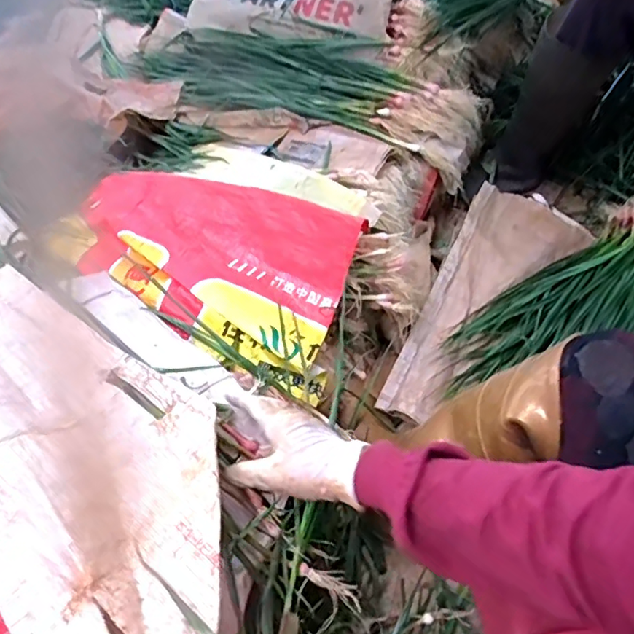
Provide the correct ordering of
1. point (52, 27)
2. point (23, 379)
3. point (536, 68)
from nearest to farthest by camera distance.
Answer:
point (23, 379)
point (536, 68)
point (52, 27)

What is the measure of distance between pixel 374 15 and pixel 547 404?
0.79m

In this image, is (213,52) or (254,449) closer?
(254,449)

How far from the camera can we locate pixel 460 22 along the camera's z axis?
1084 millimetres

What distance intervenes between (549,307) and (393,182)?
32.4 centimetres

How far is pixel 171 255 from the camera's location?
0.74m

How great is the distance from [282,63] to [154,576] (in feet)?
2.90

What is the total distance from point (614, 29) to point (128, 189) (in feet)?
2.65

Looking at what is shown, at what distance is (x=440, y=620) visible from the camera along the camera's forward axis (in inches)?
26.95

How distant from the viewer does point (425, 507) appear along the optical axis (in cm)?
40.8

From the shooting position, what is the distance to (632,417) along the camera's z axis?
1.350 ft

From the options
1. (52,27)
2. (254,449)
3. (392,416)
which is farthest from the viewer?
(52,27)

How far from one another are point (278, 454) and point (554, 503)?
0.740 ft

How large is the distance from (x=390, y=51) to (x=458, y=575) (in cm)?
85.7

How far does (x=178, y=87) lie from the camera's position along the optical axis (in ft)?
3.46

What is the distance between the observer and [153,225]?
772 millimetres

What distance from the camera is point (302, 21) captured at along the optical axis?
1.00 meters

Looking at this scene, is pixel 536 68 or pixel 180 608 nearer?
pixel 180 608

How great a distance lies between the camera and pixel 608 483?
0.35 meters

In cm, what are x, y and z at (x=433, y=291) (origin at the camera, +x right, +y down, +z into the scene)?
(19.5, -4.3, 91.5)

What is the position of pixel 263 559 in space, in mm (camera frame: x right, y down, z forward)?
(-49, 221, 497)

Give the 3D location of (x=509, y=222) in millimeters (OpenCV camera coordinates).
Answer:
(353, -174, 1004)
